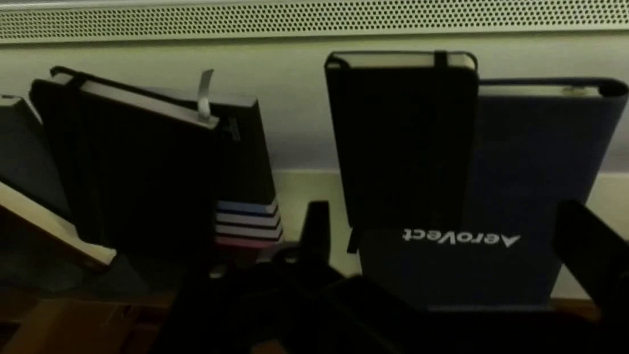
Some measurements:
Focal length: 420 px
8.4cm wide hole, the black notebook seen at (403, 93) pass or not
Reply YES or NO.
Answer:
YES
